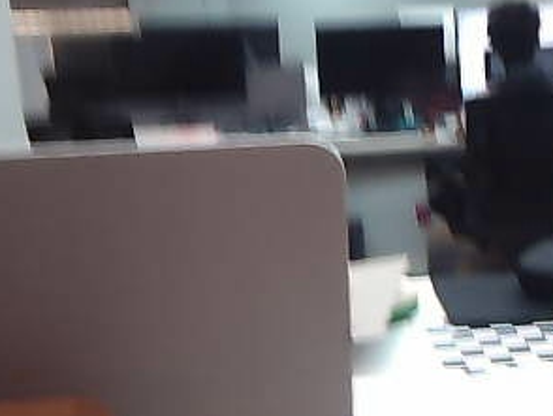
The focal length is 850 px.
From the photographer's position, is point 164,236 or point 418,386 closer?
point 164,236

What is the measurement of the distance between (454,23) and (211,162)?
158.65 inches

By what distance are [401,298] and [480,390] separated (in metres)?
0.293

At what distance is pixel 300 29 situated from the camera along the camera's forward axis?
5.470 metres

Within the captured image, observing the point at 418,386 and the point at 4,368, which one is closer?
the point at 4,368

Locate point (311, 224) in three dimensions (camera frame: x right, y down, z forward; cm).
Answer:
(3.1, 1.5, 76.1)

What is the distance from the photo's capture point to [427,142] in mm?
4265

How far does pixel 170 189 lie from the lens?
756 mm

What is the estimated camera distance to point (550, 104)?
3.096 meters

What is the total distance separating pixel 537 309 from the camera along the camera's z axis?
4.262ft

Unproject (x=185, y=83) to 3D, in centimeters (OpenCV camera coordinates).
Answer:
(-35.1, -48.3, 339.2)

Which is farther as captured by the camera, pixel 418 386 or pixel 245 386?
pixel 418 386

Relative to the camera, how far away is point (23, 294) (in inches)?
30.66

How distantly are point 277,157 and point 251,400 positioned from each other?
227 millimetres

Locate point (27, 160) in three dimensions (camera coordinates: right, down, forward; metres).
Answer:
(-0.208, -0.040, 0.753)

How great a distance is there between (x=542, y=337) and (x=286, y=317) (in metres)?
0.580

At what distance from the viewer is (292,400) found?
797 mm

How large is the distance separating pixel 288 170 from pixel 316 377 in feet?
0.641

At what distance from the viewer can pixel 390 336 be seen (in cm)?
126.5

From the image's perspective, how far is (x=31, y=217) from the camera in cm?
76.4

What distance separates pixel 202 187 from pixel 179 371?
171 millimetres
